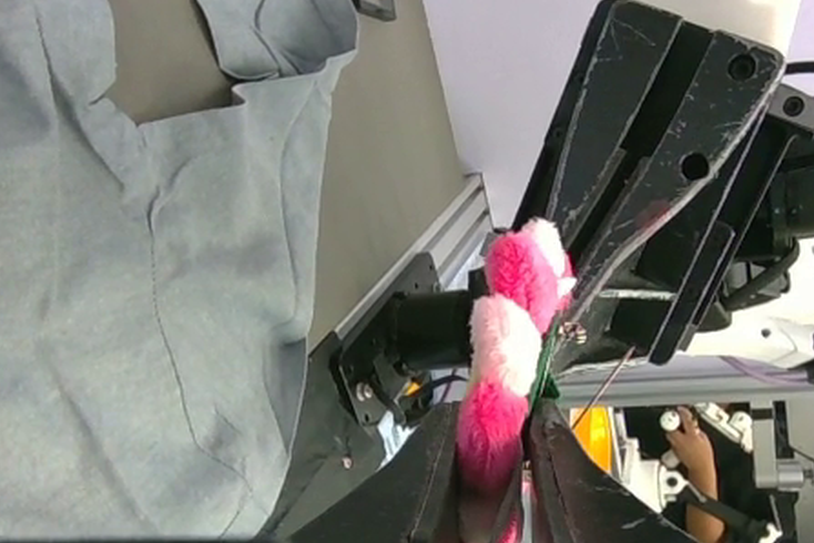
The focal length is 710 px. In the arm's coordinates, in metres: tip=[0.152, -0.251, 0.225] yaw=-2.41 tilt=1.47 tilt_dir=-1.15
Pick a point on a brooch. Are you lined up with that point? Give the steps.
Brooch: pixel (510, 341)
Going straight down, the gripper lands: left of the picture
Gap right in the picture ≈ -0.025 m (measured parallel to the ground, though from here the point appears right of the landing spot)
Gap up in the picture ≈ 0.008 m
Picture right, in the arm's axes = (cos(yaw), sin(yaw)) = (cos(-2.41), sin(-2.41)) = (-0.744, -0.668)
Picture up, in the arm's axes = (-sin(yaw), cos(yaw)) = (0.668, -0.744)
Move = gap right × picture right + gap up × picture up = -0.025 × (-0.744, -0.668) + 0.008 × (0.668, -0.744) = (0.024, 0.011) m
Target = tip + move = (0.152, -0.251) + (0.024, 0.011) = (0.176, -0.240) m
Length of the move = √(0.024² + 0.011²) = 0.026 m
Lined up (within 0.02 m)? 0.026 ≥ 0.02, so no
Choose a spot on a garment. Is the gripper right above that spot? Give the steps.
Garment: pixel (44, 214)
Going straight down, the gripper lands: left of the picture
Gap right in the picture ≈ 0.023 m
Gap up in the picture ≈ 0.099 m
Picture right, in the arm's axes = (cos(yaw), sin(yaw)) = (cos(-2.41), sin(-2.41)) = (-0.744, -0.668)
Picture up, in the arm's axes = (-sin(yaw), cos(yaw)) = (0.668, -0.744)
Move = gap right × picture right + gap up × picture up = 0.023 × (-0.744, -0.668) + 0.099 × (0.668, -0.744) = (0.049, -0.089) m
Target = tip + move = (0.152, -0.251) + (0.049, -0.089) = (0.201, -0.340) m
Length of the move = √(0.049² + (-0.089)²) = 0.102 m
Lined up (within 0.02 m)? 0.102 ≥ 0.02, so no
